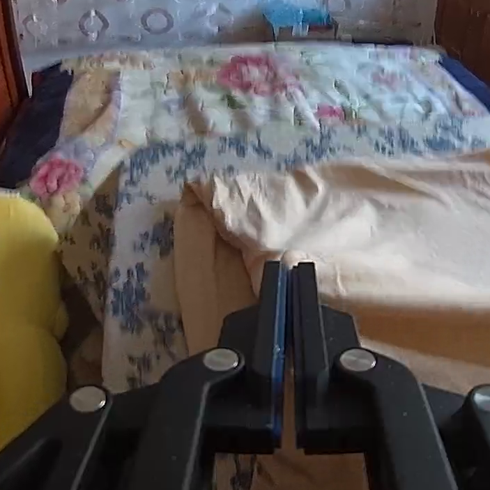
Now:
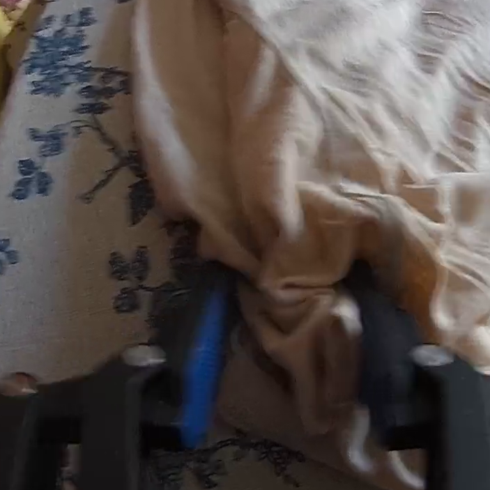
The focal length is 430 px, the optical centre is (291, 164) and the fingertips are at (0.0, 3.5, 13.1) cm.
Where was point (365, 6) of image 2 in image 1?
[330, 234]
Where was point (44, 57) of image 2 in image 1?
[122, 304]
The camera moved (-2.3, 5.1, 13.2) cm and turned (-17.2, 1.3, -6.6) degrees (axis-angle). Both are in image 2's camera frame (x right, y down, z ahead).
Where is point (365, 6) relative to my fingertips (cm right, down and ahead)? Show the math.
Same point in image 1: (330, 234)
Lens distortion: too large to triangulate
Depth by eye ≈ 22.0 cm
Right of the camera ≈ 4.0 cm
Down from the camera ≈ -8.6 cm
Offset = (right, down, depth) − fingertips = (4.0, -8.6, 22.0) − (0.0, 3.5, 13.1) = (4.0, -12.1, 8.9) cm
Is that point where the fingertips would close? no
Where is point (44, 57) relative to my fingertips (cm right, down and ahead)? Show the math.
Same point in image 1: (122, 304)
Lens distortion: too large to triangulate
Depth by eye ≈ 17.8 cm
Right of the camera ≈ -11.9 cm
Down from the camera ≈ -5.2 cm
Offset = (right, down, depth) − fingertips = (-11.9, -5.2, 17.8) − (0.0, 3.5, 13.1) = (-11.9, -8.7, 4.7) cm
Is that point where the fingertips would close? no
